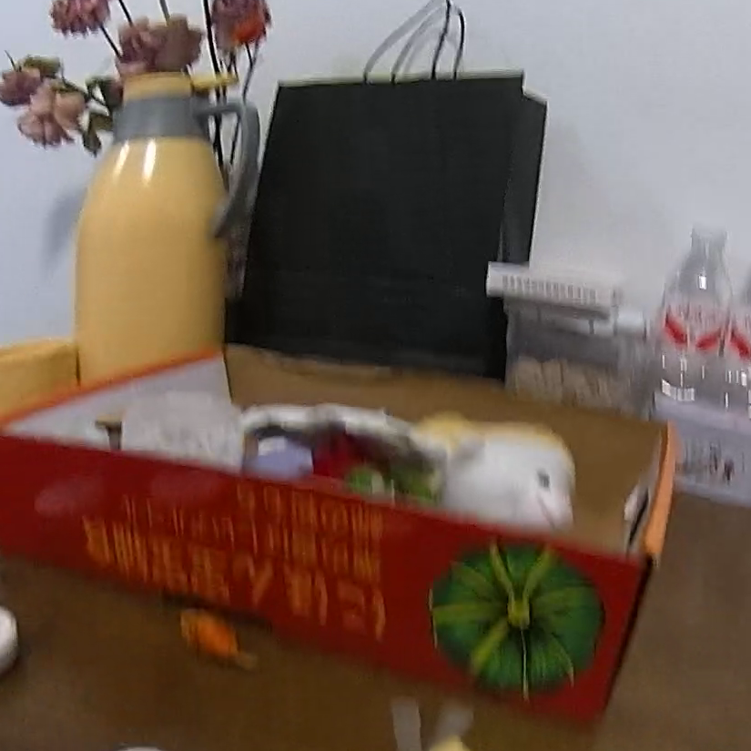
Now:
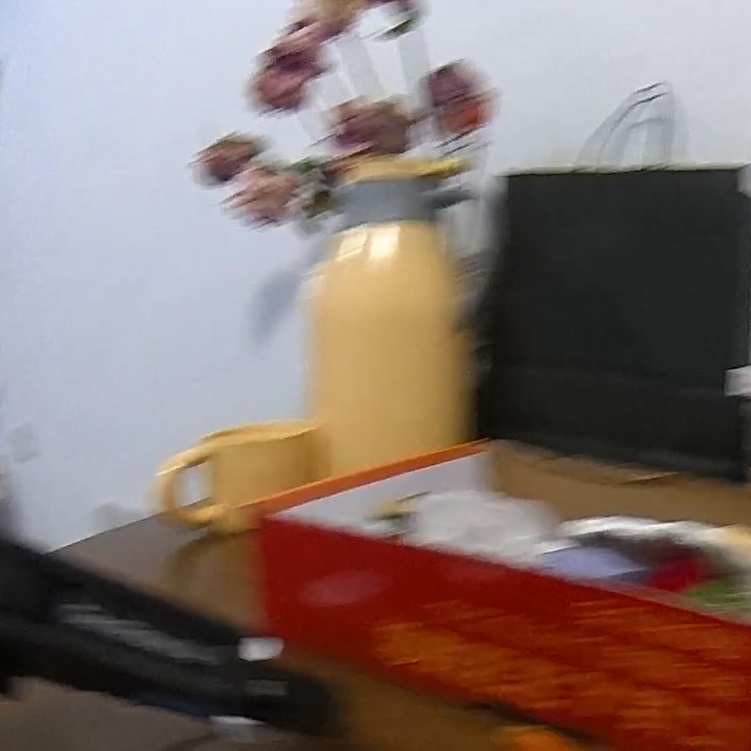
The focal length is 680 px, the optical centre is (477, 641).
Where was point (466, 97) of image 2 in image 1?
[238, 15]
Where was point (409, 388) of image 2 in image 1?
[163, 300]
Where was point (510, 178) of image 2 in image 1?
[281, 90]
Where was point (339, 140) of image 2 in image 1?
[122, 59]
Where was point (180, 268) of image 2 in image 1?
out of view
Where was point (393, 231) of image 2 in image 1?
[160, 145]
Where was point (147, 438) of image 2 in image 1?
out of view
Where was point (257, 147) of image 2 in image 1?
[54, 67]
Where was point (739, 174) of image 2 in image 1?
[512, 82]
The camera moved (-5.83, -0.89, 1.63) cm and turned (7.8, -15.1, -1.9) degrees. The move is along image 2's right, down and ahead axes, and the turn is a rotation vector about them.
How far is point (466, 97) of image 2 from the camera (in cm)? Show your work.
Same point in image 1: (238, 15)
Lens distortion: too large to triangulate
Depth: about 44.7 cm
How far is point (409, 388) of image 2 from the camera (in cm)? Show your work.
Same point in image 1: (163, 300)
Lens distortion: too large to triangulate
Depth: about 52.4 cm
